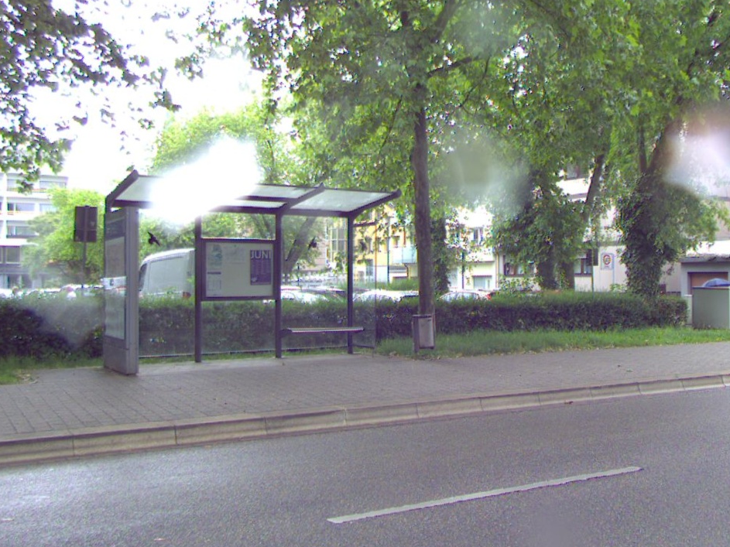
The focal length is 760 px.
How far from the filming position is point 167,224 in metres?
58.1

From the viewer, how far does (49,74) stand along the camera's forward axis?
53.6 feet

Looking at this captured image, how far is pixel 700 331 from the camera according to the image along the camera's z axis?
17951mm

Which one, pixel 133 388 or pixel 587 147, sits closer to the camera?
pixel 133 388

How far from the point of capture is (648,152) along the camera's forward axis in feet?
69.0

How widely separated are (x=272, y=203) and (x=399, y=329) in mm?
5240

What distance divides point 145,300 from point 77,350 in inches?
62.8

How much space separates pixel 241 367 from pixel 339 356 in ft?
6.43

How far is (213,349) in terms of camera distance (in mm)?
14726

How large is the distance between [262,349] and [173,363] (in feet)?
8.01

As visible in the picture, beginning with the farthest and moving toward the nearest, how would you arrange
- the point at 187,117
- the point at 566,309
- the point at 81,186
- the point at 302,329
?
the point at 81,186 > the point at 187,117 > the point at 566,309 > the point at 302,329

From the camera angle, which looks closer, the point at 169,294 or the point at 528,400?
the point at 528,400

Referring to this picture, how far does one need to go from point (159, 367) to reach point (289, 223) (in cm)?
3568

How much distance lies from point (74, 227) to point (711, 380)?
1133 centimetres

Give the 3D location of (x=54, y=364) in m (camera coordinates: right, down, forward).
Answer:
(-4.71, 1.32, 11.43)

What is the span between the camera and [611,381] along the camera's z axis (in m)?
11.1

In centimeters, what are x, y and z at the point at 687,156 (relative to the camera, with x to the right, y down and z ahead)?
(869, -304, 2083)

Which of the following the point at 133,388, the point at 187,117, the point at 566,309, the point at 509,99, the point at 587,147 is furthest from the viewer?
the point at 187,117

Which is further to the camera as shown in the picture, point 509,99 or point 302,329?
point 509,99

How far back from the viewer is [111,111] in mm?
13941

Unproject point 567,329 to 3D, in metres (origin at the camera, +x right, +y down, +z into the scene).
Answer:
(4.44, 1.19, 16.87)

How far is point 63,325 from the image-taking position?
13445 mm

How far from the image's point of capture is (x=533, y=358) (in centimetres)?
1279
